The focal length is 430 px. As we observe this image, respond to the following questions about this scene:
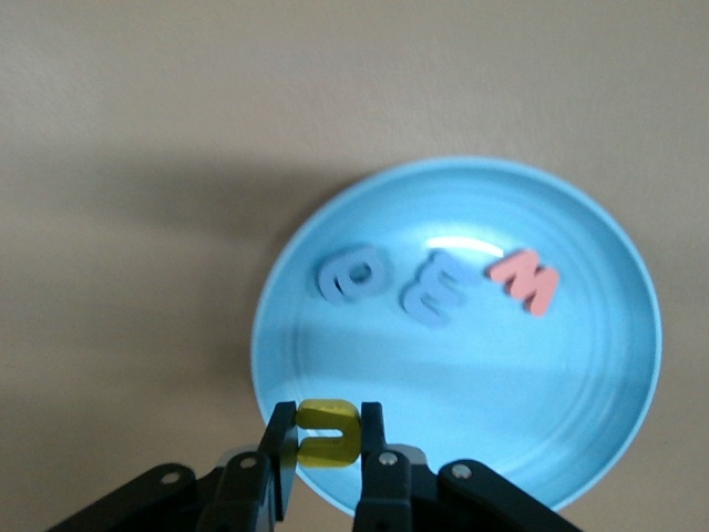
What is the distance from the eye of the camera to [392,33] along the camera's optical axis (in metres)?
0.199

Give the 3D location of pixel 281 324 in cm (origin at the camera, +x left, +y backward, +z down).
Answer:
(3.7, -21.2, 2.8)

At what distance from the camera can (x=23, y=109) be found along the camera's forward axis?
0.207 metres

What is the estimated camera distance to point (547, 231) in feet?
0.682

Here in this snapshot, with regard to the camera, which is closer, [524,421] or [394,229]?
[394,229]

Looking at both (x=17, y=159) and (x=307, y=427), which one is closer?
(x=307, y=427)

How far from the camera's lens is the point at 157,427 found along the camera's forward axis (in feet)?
0.797

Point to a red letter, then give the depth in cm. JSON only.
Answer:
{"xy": [526, 280], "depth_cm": 21.1}

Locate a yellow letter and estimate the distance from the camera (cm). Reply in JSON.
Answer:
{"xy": [349, 432], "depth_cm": 14.7}

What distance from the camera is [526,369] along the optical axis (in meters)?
0.228

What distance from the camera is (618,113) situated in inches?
8.05

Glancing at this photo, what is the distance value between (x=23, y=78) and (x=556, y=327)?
29.2 centimetres

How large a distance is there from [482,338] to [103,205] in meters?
0.207

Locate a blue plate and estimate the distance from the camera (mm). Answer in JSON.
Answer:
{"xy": [576, 421], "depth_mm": 226}

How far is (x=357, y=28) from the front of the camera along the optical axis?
199 millimetres

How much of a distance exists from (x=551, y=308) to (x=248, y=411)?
6.81 inches

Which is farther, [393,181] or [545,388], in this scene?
[545,388]

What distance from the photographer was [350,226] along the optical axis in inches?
8.11

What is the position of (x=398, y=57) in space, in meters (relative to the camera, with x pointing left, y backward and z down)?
(-0.019, -0.201, -0.099)

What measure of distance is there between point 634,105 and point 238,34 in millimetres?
191
